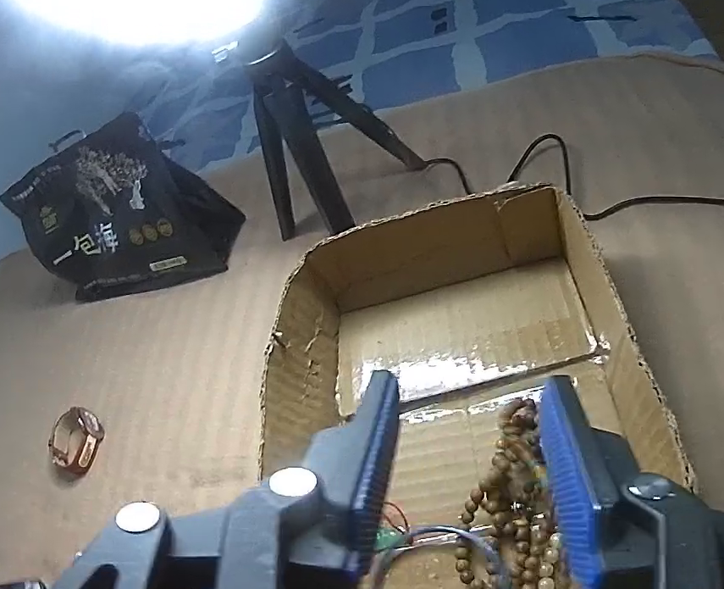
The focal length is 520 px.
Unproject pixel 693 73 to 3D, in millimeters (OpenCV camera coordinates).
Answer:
(291, -198, 367)

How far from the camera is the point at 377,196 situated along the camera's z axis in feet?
1.41

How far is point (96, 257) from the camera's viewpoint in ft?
1.61

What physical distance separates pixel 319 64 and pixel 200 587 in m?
0.71

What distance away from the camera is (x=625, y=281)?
285 millimetres

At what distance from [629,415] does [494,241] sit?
0.14 meters

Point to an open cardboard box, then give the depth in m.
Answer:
[306,330], 0.315 m

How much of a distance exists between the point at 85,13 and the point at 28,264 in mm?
524

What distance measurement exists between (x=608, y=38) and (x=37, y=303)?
2.465 feet

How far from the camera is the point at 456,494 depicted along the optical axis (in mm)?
253

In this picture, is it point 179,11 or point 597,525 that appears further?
point 179,11

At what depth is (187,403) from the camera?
1.241ft

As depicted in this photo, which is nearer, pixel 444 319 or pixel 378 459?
pixel 378 459

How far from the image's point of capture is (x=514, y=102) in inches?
16.96

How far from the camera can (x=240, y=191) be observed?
521 mm

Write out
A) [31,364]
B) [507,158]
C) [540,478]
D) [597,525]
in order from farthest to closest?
[31,364] → [507,158] → [540,478] → [597,525]

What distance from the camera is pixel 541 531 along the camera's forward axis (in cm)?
21.4

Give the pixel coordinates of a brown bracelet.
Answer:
(78, 441)

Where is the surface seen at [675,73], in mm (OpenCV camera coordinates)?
(276, -198, 375)
